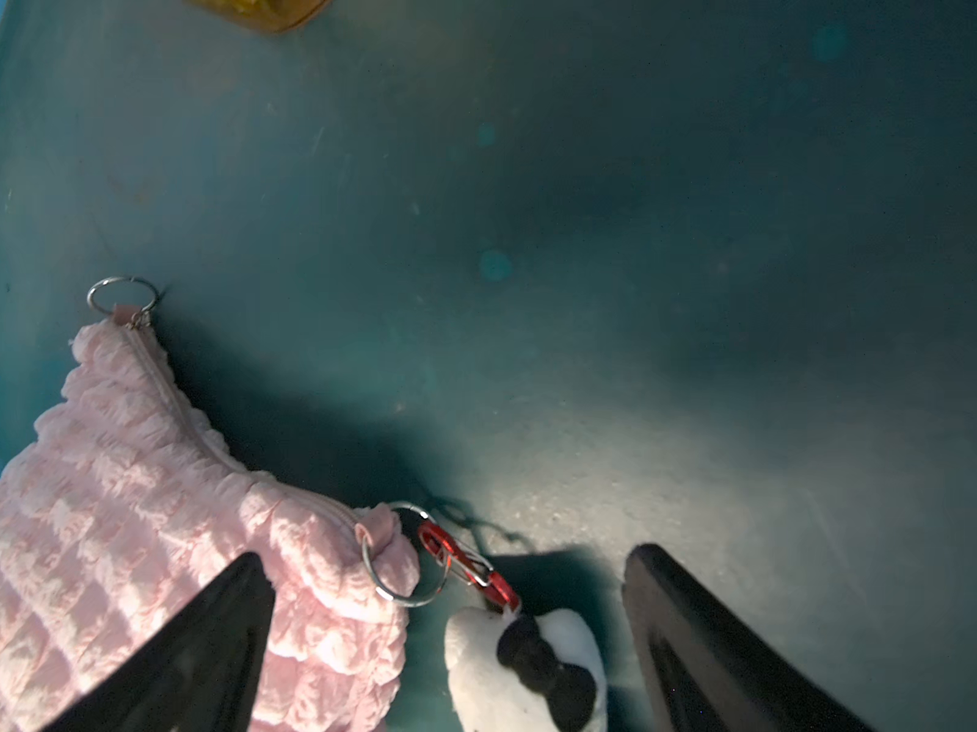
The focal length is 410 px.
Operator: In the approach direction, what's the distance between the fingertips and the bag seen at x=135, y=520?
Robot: Roughly 7.8 cm.
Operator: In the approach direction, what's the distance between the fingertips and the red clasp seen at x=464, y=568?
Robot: Roughly 5.4 cm.
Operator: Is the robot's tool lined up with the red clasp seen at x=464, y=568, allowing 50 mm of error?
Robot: Nope.
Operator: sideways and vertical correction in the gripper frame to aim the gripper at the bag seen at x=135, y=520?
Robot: It's 14.5 cm left and 6.8 cm down in the gripper's frame.
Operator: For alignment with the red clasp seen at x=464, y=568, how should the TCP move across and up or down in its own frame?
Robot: You'd move 1.2 cm right and 6.7 cm down.
